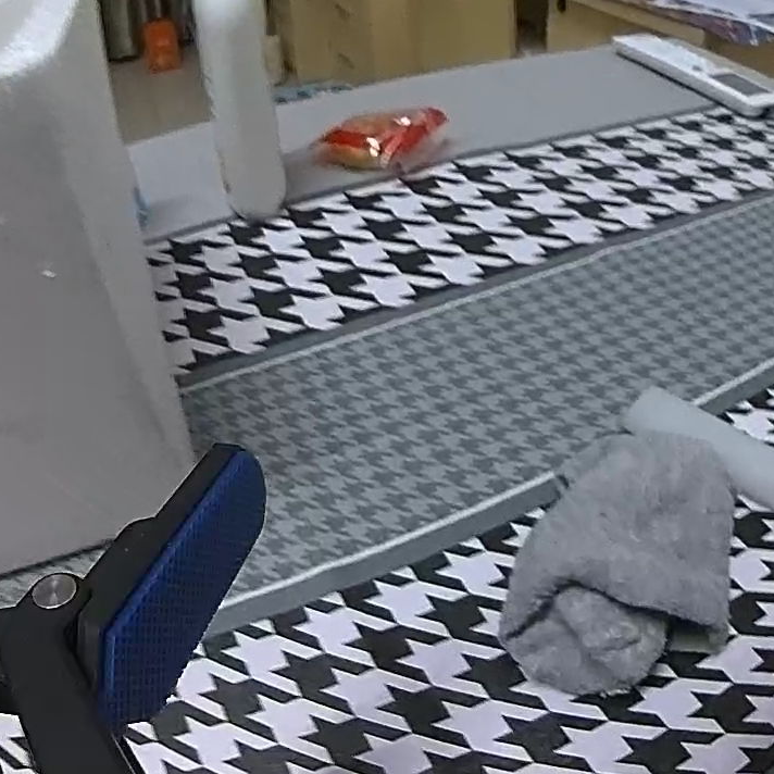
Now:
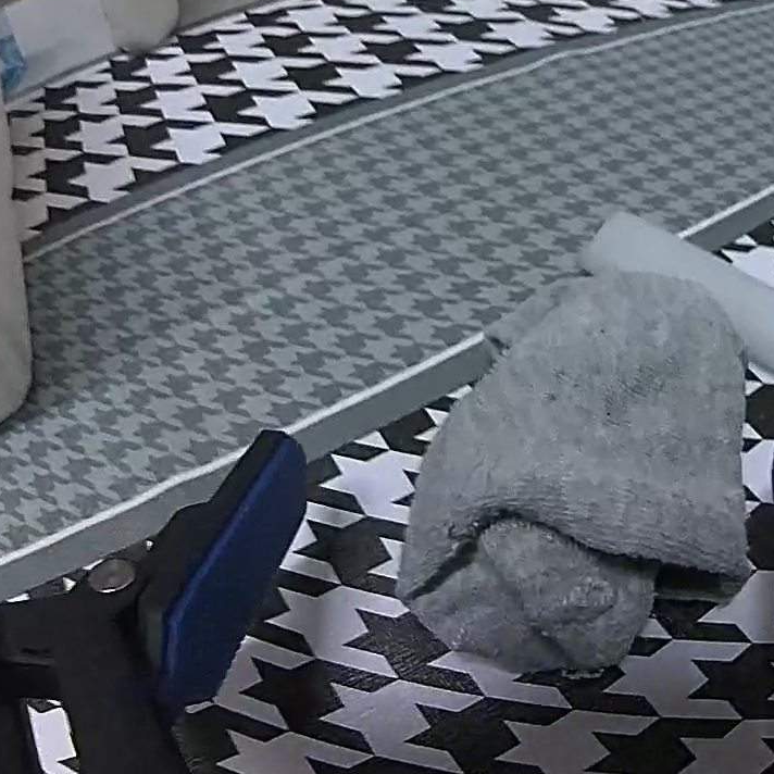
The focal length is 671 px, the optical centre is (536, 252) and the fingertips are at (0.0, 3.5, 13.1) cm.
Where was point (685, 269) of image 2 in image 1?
[696, 430]
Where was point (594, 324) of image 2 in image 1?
[630, 467]
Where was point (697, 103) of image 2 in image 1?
[715, 292]
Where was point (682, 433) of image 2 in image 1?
[687, 539]
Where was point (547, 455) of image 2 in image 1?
[599, 546]
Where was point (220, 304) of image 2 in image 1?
[352, 443]
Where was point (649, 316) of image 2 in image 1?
[667, 463]
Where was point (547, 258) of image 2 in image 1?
[597, 419]
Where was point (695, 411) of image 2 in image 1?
[696, 526]
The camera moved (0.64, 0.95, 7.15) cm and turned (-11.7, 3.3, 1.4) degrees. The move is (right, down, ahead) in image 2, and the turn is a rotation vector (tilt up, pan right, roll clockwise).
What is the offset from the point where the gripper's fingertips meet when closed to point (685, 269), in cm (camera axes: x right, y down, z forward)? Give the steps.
Match in image 1: (696, 430)
Lens distortion: too large to triangulate
Depth by eye ≈ 17.3 cm
Right of the camera = (x - centre x) · depth / focal length = (685 - 536) · 17.3 / 671 = 3.8 cm
Down from the camera = (y - centre y) · depth / focal length = (269 - 252) · 17.3 / 671 = 0.4 cm
From the fingertips = (right, down, depth) - fingertips = (3.8, 0.4, 17.3) - (0.0, 3.5, 13.1) = (3.8, -3.1, 4.2) cm
Would the fingertips close on that exact spot? no
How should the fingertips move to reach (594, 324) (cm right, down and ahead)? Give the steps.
Match in image 1: (630, 467)
Lens distortion: small
Without the rotation = (630, 467) rotated by (11.7, -3.3, -1.4) degrees = (591, 321)
Disparity in x = 591 - 594 = -3 px, too small to triangulate
Depth by eye ≈ 13.8 cm
Right of the camera = (x - centre x) · depth / focal length = (594 - 536) · 13.8 / 671 = 1.2 cm
Down from the camera = (y - centre y) · depth / focal length = (324 - 252) · 13.8 / 671 = 1.5 cm
From the fingertips = (right, down, depth) - fingertips = (1.2, 1.5, 13.8) - (0.0, 3.5, 13.1) = (1.2, -2.0, 0.7) cm
Would the fingertips close on that exact spot? maybe
